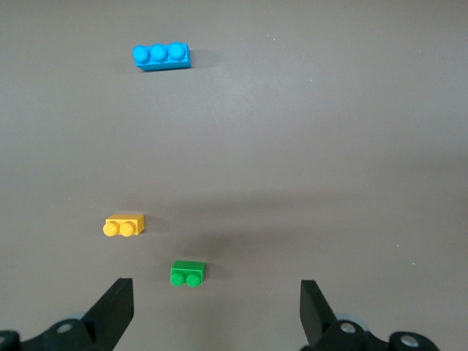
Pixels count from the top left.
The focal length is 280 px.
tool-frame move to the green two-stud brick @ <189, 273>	8.3 centimeters left; 15.8 centimeters down; 37.7 centimeters forward.
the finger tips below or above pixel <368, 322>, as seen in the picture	Above.
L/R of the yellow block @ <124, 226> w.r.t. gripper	Left.
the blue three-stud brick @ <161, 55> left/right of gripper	Left.
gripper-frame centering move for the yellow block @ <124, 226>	20.2 centimeters left; 6.1 centimeters down.
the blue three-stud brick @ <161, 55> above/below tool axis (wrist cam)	24.6 centimeters up.
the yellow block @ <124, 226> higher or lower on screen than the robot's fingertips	Higher.
